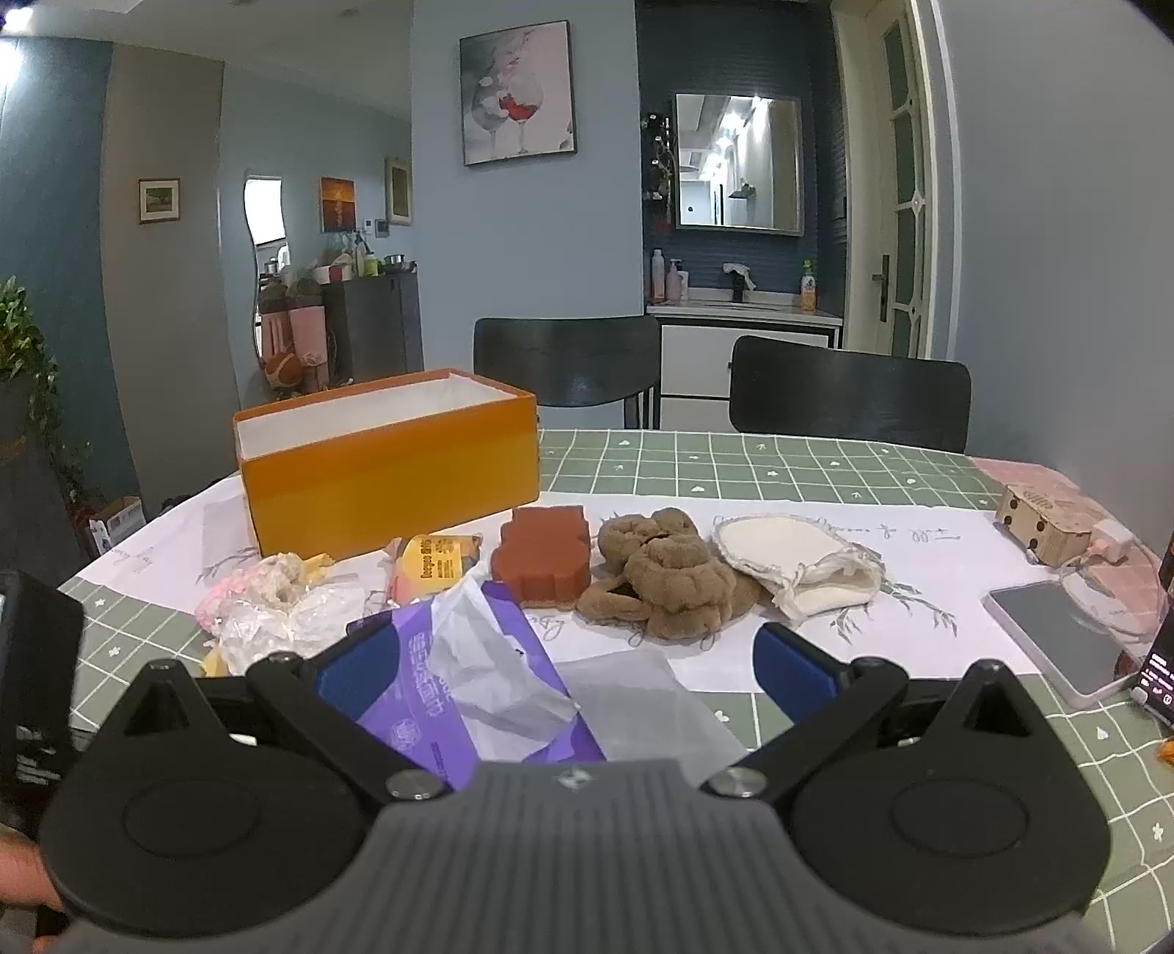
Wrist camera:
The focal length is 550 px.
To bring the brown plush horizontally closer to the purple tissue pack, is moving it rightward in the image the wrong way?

yes

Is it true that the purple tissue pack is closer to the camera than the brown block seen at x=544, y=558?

yes

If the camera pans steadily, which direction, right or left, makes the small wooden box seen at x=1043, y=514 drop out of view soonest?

left

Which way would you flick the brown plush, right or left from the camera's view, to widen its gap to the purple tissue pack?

right

